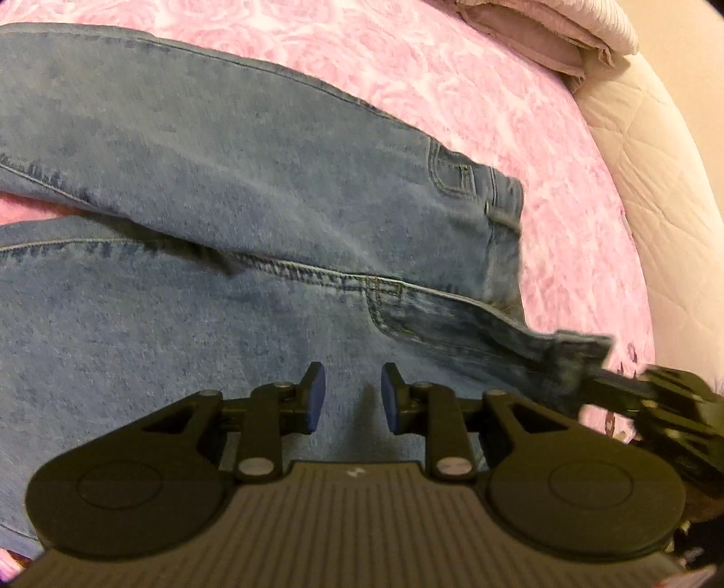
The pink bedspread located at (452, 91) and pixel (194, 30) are thirty-one centimetres apart.
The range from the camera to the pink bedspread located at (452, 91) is thirty-six centimetres.
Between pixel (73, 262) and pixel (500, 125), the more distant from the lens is pixel (500, 125).
